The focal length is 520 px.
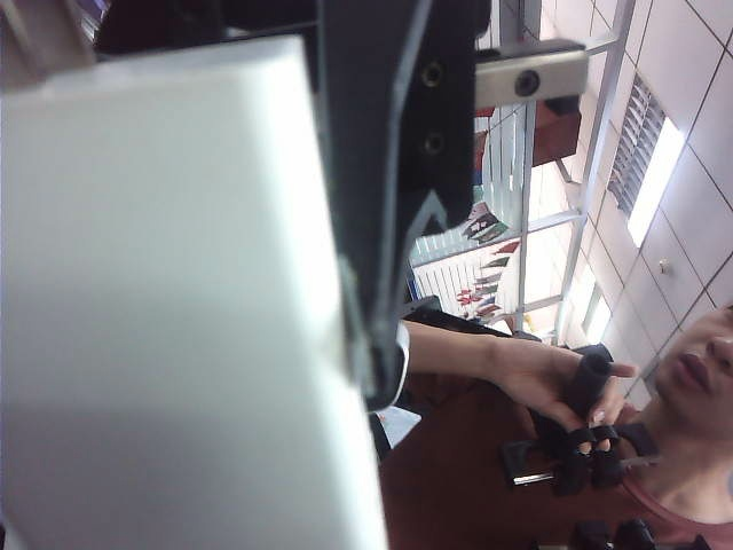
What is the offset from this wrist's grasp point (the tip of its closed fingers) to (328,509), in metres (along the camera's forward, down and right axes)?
(-0.011, -0.001, 0.002)

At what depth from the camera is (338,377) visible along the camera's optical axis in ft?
0.262

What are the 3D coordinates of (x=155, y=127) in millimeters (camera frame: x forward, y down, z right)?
(64, -18, -27)

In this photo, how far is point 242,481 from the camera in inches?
3.18

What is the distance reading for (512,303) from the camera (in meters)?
3.541

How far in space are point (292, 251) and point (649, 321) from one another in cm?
331.0

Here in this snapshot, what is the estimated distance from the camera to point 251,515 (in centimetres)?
8.2

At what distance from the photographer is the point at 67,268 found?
0.068 meters

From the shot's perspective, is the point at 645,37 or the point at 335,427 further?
the point at 645,37

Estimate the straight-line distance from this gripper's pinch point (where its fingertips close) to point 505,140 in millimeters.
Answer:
2386

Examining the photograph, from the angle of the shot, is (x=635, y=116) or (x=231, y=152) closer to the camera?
(x=231, y=152)

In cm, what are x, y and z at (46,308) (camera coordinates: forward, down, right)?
(7.0, 0.4, -4.4)

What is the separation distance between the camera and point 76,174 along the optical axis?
65mm

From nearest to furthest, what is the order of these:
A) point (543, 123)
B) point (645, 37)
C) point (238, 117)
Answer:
point (238, 117)
point (645, 37)
point (543, 123)

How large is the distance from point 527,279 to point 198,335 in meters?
3.565

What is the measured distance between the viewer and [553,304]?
12.103 feet

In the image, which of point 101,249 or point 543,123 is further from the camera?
point 543,123

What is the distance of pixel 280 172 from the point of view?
2.67 inches

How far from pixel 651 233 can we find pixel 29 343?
9.898ft

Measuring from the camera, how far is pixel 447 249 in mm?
2895

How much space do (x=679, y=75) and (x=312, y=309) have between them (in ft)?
8.240

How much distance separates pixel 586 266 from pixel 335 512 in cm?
379.1

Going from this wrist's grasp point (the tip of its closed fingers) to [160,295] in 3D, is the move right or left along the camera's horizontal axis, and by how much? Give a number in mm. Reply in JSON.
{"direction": "left", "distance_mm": 20}

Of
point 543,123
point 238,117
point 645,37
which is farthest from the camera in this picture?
point 543,123

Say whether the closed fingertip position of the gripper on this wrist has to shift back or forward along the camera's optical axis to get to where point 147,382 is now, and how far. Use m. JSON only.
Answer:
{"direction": "back", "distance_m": 0.021}

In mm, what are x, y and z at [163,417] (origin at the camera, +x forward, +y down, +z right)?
(76, 21, -31)
